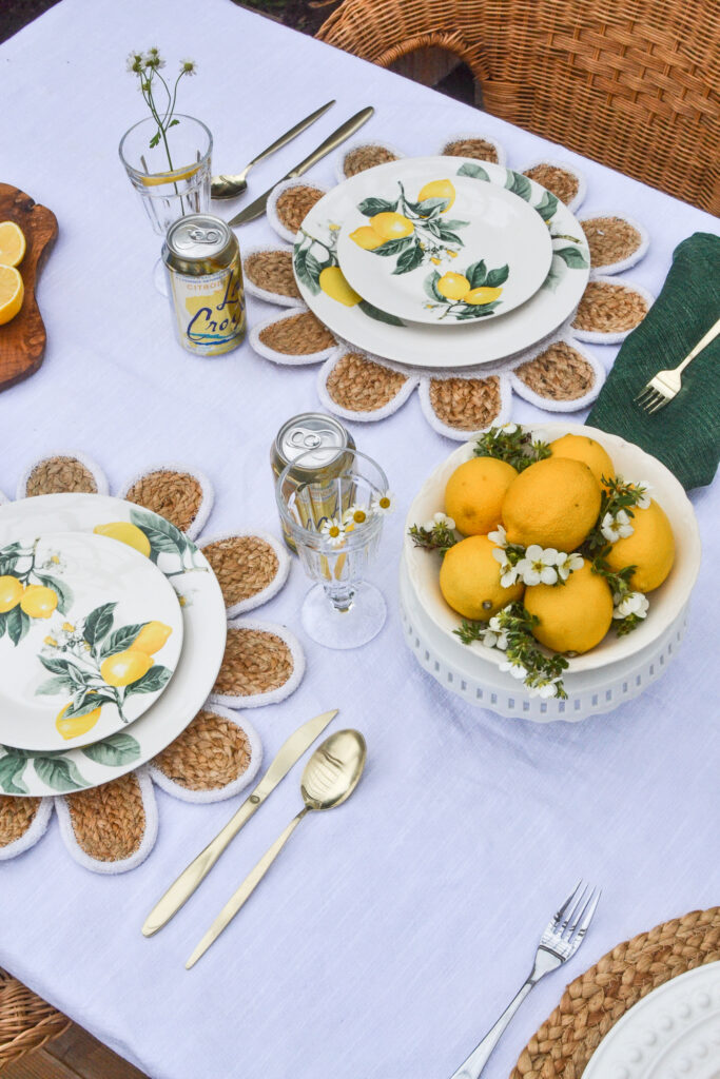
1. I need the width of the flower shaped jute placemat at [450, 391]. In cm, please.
33.7 centimeters.
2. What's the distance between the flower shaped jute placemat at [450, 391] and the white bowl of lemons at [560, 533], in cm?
31.1 centimeters.
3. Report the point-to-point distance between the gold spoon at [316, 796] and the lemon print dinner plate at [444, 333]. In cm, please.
43.5 centimeters.
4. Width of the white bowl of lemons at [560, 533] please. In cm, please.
20.5 centimeters.
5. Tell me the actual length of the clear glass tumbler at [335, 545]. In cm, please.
15.3 centimeters.
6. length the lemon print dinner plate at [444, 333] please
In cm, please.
25.9 centimeters.
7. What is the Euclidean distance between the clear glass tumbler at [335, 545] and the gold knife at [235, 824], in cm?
21.8 centimeters.
